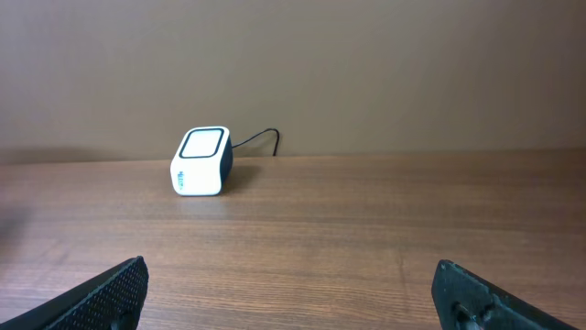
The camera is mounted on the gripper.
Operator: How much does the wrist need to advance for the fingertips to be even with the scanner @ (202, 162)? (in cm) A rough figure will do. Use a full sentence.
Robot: Projected onto the approach axis, the distance from the fingertips to the scanner @ (202, 162) comes to 39 cm.
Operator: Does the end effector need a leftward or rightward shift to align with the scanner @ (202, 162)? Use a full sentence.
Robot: For alignment with the scanner @ (202, 162), the direction of travel is left.
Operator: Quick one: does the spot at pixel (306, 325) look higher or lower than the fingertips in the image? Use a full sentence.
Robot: In the image, the spot at pixel (306, 325) appears lower than the fingertips.
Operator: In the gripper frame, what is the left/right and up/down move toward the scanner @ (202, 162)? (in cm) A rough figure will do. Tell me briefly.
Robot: Move 15 cm left and 14 cm down.
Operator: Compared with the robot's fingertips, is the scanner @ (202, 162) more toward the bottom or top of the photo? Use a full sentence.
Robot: The scanner @ (202, 162) is closer to the top edge than the robot's fingertips.
